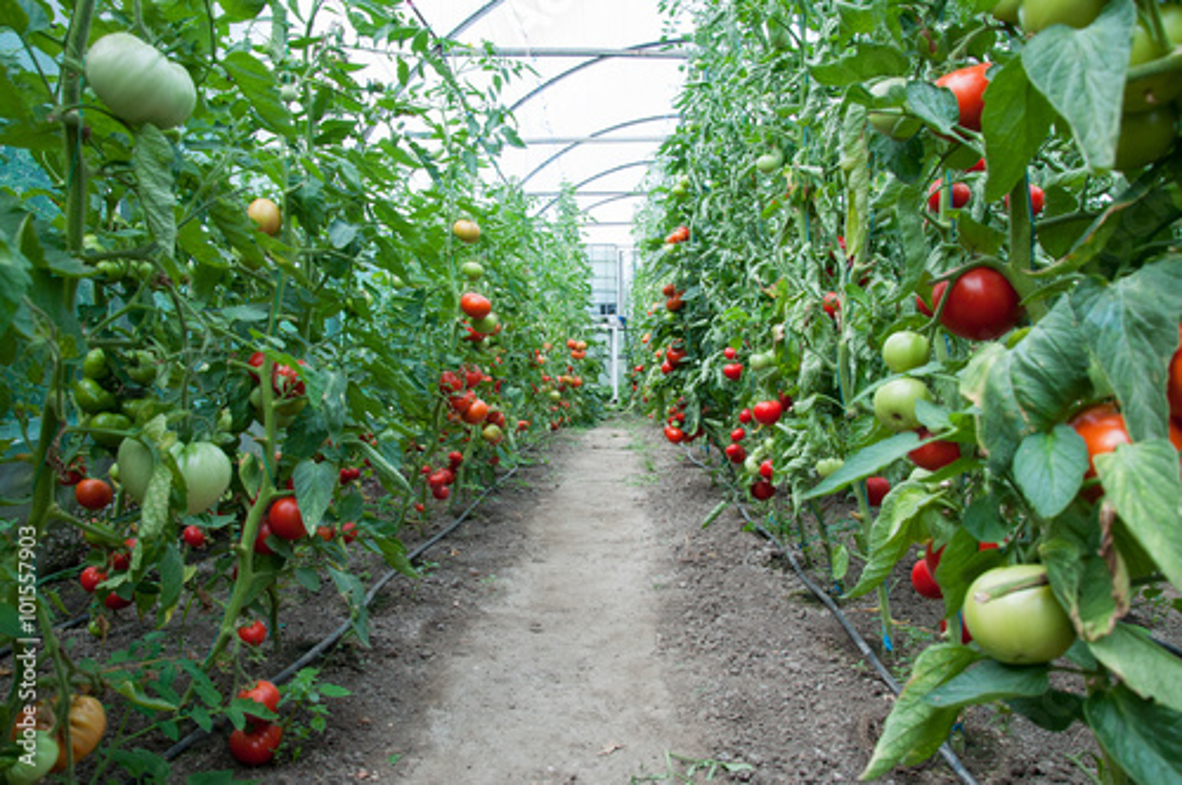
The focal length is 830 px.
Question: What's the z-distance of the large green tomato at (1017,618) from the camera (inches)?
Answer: 24.0 inches

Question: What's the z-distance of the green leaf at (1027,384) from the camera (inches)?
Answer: 24.5 inches

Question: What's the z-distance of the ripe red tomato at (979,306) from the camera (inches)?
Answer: 30.3 inches

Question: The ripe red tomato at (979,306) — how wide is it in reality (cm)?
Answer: 7.9 centimeters

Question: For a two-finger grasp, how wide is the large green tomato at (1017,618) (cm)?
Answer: 8.4 centimeters

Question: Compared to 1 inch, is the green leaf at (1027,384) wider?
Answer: Yes

